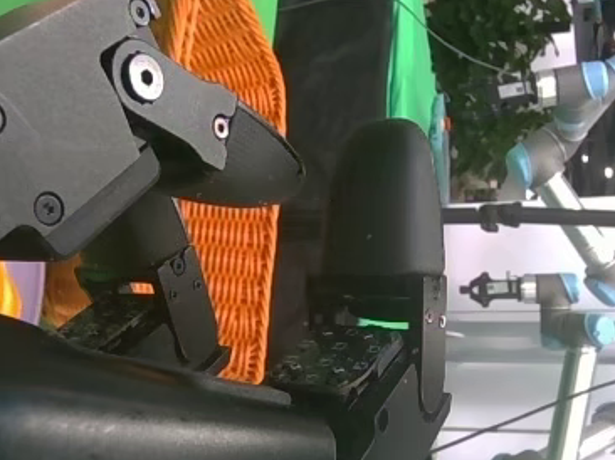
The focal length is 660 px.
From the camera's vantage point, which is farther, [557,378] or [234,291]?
[557,378]

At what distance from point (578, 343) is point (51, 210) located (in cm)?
148.7

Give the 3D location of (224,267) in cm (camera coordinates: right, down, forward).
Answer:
(-6.4, 3.0, 51.2)

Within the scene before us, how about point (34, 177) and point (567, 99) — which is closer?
point (34, 177)

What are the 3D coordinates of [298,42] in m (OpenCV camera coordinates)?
(-0.015, -0.328, 1.175)

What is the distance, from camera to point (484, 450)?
1.911 m

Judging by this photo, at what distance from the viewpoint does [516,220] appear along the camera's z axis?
91.9 centimetres

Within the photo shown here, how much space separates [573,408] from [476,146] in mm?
3111

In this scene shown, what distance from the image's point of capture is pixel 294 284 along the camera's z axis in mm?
987

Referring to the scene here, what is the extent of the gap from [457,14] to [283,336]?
156.11 inches

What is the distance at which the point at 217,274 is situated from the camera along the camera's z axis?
0.510 m

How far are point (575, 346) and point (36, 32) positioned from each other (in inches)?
58.72

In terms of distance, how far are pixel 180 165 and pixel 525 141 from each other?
169.5cm

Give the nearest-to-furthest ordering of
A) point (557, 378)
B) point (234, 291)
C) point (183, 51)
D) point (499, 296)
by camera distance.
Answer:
point (183, 51)
point (234, 291)
point (499, 296)
point (557, 378)

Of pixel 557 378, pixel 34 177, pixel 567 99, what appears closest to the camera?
pixel 34 177

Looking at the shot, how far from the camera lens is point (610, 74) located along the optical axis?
1280 millimetres

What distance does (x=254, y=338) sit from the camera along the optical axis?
1.591 ft

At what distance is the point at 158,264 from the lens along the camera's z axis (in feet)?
0.542

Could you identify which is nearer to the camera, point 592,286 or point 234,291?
point 234,291

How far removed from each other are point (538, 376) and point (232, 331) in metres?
1.650

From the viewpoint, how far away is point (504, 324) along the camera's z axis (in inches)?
68.13

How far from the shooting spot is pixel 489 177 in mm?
4561

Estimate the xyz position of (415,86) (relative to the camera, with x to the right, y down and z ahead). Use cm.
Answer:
(23.4, -30.8, 141.9)
